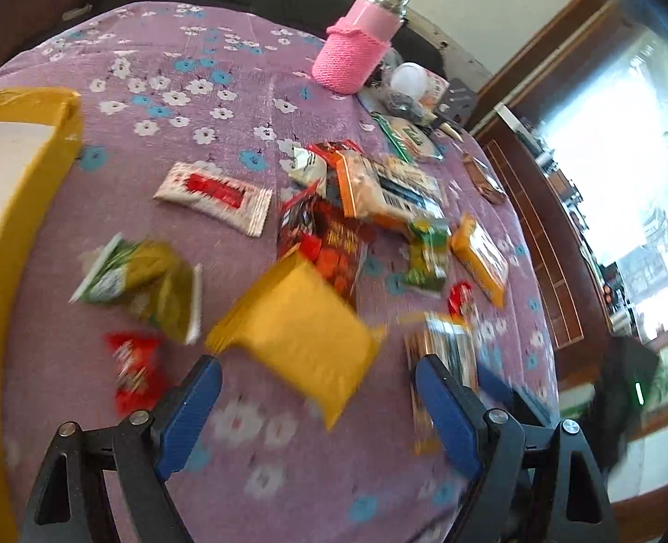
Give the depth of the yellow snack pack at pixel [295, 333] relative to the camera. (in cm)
12.5 centimeters
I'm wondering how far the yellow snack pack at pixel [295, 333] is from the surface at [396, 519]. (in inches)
5.7 inches
